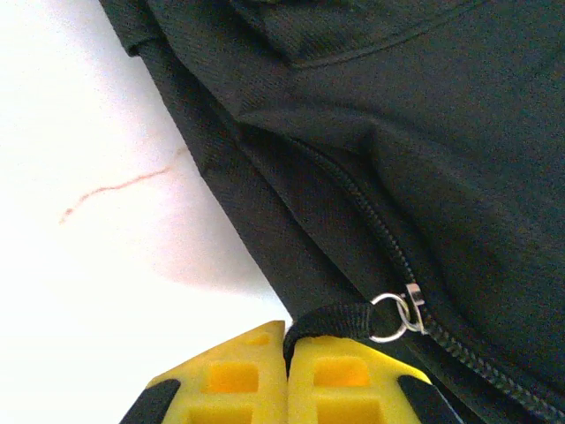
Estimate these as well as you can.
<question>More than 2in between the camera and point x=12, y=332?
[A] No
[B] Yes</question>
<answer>B</answer>
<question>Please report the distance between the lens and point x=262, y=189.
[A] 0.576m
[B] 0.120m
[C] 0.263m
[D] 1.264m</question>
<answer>B</answer>
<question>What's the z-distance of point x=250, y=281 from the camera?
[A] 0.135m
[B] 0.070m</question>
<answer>A</answer>
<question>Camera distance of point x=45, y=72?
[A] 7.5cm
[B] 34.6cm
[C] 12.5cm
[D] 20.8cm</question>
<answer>C</answer>
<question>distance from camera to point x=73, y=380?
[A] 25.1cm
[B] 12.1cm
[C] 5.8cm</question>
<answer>B</answer>
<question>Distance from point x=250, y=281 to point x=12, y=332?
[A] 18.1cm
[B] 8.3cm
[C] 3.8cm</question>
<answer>B</answer>
